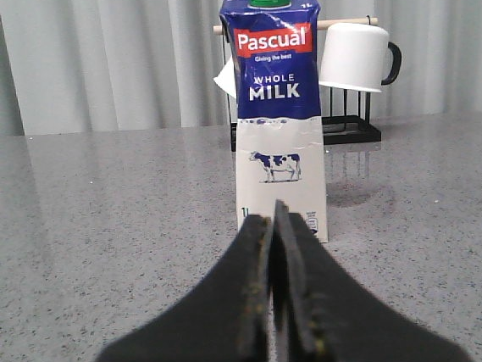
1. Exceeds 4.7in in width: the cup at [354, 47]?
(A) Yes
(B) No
(B)
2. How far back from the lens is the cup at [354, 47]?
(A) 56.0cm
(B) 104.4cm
(A)
